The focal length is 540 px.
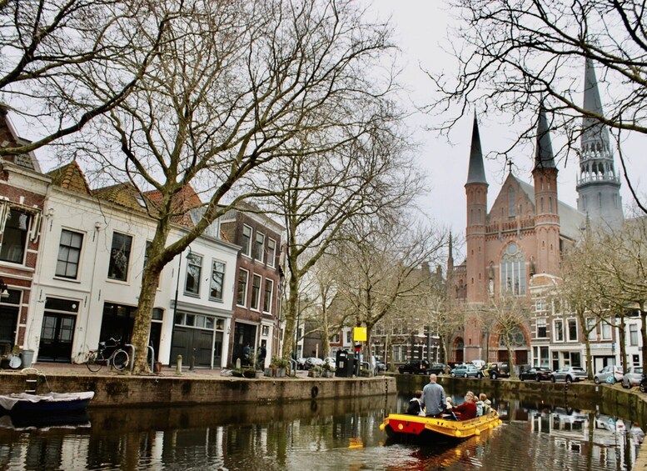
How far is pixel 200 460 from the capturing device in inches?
419

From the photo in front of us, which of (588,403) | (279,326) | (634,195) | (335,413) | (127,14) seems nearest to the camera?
(634,195)

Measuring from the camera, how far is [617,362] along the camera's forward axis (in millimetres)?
54375

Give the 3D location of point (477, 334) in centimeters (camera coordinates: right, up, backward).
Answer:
(2059, -1325, -7256)

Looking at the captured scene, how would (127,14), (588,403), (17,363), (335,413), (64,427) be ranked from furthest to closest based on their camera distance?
(588,403), (335,413), (17,363), (64,427), (127,14)

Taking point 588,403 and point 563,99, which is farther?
point 588,403

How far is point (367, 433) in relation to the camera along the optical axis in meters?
16.4

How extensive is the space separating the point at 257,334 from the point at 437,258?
13023 millimetres

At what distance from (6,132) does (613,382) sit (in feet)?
135

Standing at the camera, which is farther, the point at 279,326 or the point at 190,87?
the point at 279,326

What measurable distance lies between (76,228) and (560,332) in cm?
5491

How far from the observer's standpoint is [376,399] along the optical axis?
102 ft

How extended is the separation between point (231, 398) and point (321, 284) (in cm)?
2404

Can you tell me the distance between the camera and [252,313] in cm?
3494

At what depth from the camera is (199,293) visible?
29578mm

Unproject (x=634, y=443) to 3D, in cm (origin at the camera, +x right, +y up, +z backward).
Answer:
(966, -643, -1684)

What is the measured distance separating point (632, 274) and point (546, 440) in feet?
47.2

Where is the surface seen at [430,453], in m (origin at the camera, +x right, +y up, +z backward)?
(2.63, -5.34, -13.30)

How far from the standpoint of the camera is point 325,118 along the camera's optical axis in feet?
57.4

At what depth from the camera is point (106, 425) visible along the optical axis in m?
13.8

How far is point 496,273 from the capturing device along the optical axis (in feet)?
246

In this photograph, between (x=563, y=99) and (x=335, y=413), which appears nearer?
(x=563, y=99)

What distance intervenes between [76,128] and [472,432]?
1304cm
